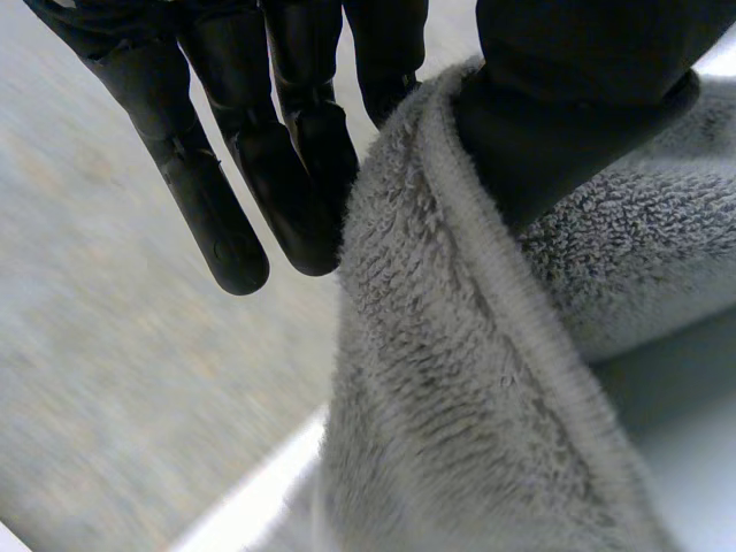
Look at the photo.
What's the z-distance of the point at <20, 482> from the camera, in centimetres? 49.5
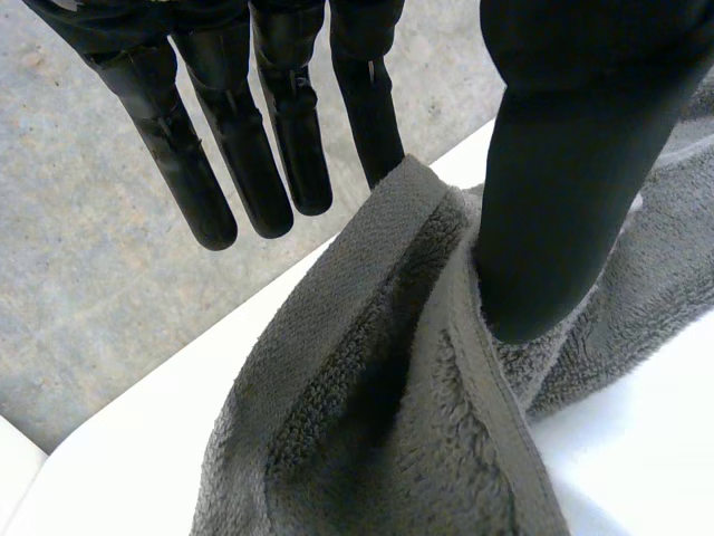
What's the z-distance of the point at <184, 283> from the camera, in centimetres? 63.9
